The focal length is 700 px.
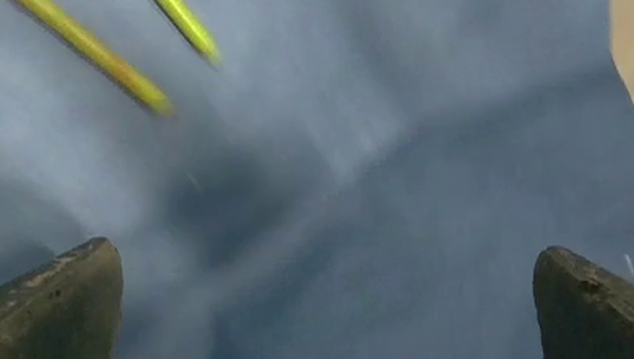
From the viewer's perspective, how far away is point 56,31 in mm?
162

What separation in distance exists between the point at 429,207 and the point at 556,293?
9.0 cm

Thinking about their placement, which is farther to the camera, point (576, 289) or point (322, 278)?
point (322, 278)

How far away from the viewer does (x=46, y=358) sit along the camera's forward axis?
11.2 centimetres

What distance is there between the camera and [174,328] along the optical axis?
0.182 m

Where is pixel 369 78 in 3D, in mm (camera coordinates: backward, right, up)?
(-209, 16, 30)

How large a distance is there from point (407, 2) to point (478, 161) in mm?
58

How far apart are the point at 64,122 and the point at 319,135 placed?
7.0cm

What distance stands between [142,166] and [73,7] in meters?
0.041

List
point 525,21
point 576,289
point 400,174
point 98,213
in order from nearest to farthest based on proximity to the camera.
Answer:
point 576,289 → point 98,213 → point 400,174 → point 525,21

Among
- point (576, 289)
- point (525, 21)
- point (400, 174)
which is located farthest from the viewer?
point (525, 21)

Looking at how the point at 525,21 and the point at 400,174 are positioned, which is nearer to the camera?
the point at 400,174

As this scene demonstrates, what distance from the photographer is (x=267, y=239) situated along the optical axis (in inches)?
7.64

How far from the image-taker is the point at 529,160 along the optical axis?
244 millimetres

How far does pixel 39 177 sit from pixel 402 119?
106 mm

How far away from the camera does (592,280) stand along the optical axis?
0.119m

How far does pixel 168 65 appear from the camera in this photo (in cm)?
17.7

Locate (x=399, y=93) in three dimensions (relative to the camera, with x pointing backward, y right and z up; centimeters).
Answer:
(-21.5, 2.5, 2.6)

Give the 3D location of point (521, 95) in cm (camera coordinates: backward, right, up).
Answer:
(-24.3, 7.1, 2.9)

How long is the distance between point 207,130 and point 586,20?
158 millimetres

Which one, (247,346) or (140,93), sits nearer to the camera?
(140,93)

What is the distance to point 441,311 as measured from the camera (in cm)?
22.7

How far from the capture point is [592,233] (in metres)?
0.265
